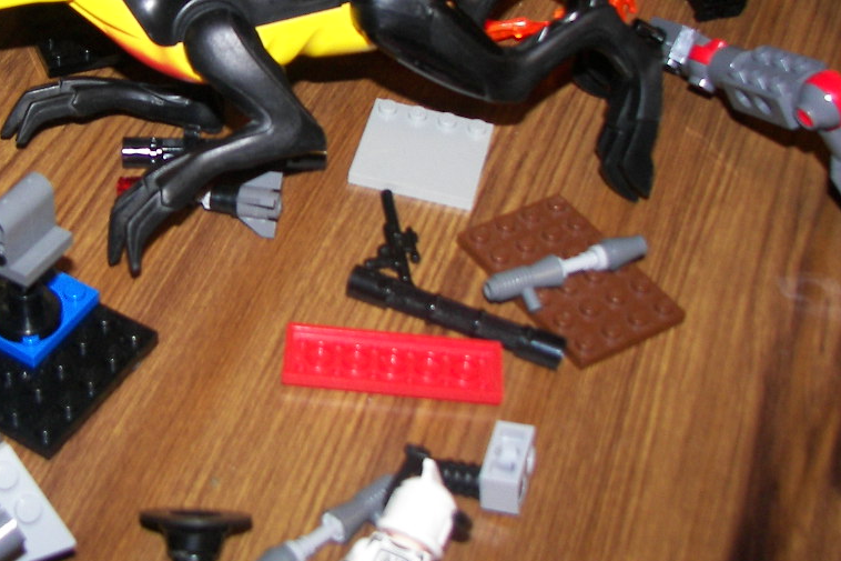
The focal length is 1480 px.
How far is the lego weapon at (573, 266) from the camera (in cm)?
34.6
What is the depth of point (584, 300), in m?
0.353
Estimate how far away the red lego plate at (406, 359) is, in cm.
32.7
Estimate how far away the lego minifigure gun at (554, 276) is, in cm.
34.6
